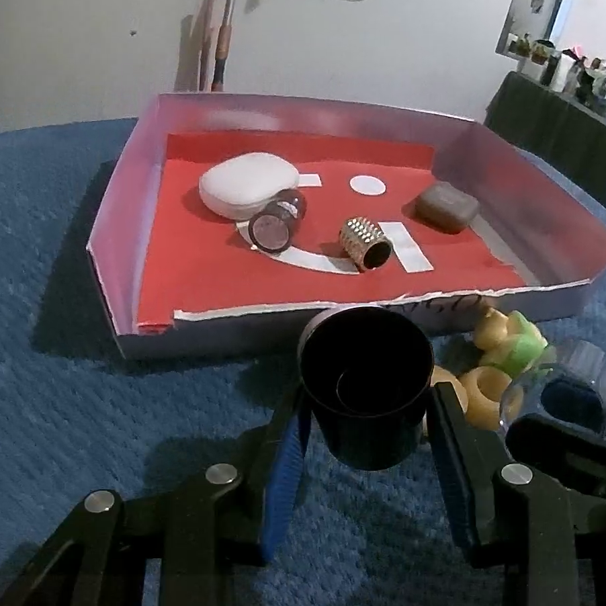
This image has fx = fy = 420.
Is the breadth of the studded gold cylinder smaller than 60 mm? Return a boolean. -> True
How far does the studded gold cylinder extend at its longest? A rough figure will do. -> 37 mm
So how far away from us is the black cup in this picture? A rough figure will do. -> 133 mm
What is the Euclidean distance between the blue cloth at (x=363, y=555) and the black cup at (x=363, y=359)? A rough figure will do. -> 81 mm
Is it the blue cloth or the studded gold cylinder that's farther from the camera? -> The studded gold cylinder
